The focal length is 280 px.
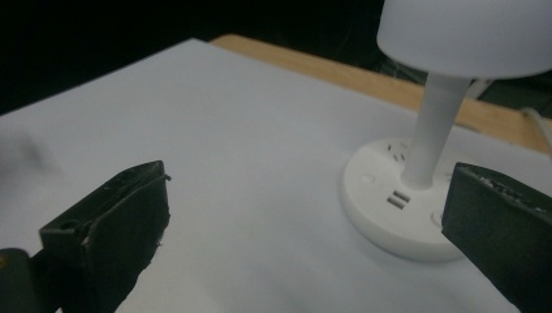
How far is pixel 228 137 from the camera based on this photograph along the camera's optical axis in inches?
13.58

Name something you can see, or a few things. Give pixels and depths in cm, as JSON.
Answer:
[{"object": "dome shade", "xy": [466, 33], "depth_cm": 12.2}]

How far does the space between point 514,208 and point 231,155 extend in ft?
0.906

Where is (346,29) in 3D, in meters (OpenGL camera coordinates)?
(0.405, 0.718, -1.581)

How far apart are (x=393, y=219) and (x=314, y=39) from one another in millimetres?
1478

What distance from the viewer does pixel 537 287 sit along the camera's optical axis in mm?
61

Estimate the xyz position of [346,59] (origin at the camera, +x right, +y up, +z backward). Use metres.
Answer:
(0.426, 0.578, -1.665)

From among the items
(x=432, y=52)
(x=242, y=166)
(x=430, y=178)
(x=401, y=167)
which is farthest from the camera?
(x=242, y=166)

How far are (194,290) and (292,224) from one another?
0.303ft

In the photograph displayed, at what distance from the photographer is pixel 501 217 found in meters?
0.068

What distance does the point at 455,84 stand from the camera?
0.530ft

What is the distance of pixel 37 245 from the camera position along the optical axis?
0.257m

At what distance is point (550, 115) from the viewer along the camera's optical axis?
133.5 centimetres

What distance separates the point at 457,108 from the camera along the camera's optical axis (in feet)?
0.569

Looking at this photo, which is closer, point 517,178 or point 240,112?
point 517,178

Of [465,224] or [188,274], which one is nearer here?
[465,224]

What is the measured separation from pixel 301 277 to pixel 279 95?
0.262 m

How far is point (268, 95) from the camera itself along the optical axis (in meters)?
0.406
